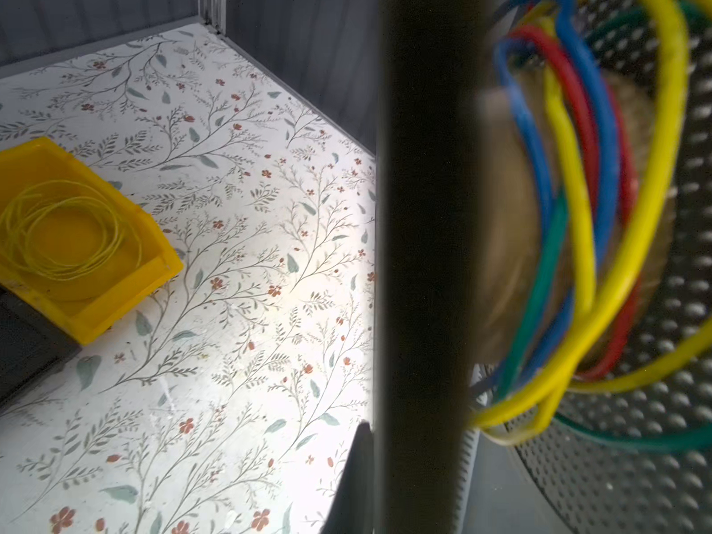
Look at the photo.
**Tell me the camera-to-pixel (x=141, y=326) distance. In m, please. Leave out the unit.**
0.371

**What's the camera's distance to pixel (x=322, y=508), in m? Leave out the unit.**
0.350

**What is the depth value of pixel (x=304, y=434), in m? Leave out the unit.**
0.378

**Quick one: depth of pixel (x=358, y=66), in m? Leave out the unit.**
0.625

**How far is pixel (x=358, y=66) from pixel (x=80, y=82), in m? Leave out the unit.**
0.463

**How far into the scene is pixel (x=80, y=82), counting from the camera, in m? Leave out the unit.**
0.486

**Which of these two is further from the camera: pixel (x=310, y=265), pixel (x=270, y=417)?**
pixel (x=310, y=265)

